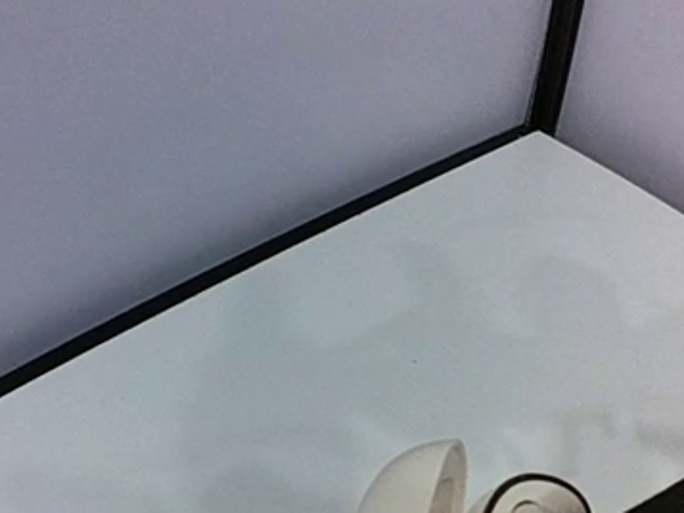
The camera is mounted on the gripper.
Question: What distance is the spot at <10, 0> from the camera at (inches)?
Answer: 14.3 inches

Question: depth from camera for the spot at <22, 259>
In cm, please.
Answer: 46.6 centimeters

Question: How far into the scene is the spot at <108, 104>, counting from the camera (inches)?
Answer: 17.8 inches

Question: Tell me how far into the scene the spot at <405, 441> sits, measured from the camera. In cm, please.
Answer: 45.8 centimeters

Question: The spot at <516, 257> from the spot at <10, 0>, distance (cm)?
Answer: 48.7 centimeters

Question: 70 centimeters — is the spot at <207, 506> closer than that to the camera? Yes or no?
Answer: yes

